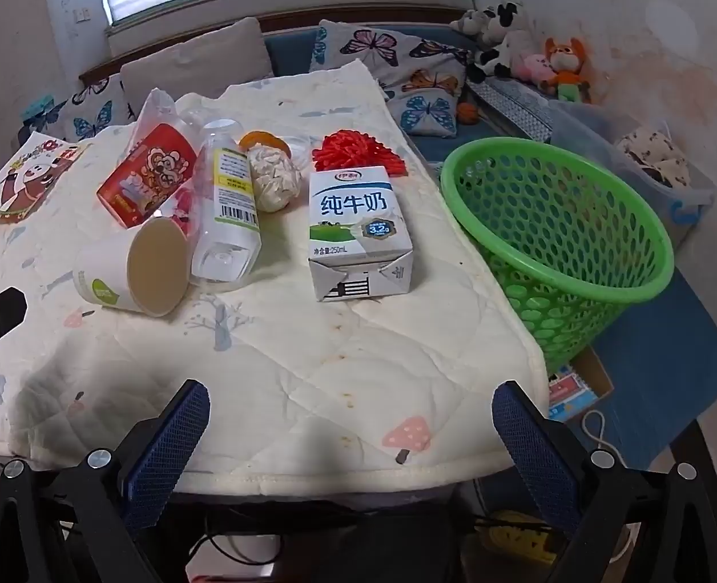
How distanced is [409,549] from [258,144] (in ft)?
1.511

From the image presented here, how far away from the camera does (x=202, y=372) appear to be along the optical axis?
204 mm

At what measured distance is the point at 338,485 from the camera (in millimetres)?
163

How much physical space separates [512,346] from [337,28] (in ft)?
4.305

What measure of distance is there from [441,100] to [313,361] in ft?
3.918

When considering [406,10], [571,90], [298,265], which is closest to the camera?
[298,265]

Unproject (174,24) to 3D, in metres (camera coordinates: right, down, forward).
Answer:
(-1.030, -1.507, 1.352)

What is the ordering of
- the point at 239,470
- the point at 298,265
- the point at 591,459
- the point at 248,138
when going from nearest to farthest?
the point at 591,459
the point at 239,470
the point at 298,265
the point at 248,138

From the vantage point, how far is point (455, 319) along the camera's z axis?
0.225 m

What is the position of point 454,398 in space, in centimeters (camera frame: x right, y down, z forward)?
(5.4, 6.1, 18.9)

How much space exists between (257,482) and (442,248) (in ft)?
0.689

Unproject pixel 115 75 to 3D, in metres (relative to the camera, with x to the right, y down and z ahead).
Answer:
(-0.977, -0.866, 0.960)

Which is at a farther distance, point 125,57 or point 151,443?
point 125,57

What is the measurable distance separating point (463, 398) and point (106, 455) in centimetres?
17.6

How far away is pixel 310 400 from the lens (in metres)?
0.192

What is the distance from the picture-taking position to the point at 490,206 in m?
0.440

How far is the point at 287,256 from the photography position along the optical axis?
10.68 inches

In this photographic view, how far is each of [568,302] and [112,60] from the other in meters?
2.079

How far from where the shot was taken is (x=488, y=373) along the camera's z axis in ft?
0.647

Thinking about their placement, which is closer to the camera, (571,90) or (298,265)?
(298,265)

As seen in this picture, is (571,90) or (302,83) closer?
(302,83)

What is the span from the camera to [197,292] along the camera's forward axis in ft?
0.813

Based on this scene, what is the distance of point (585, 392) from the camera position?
0.408 metres
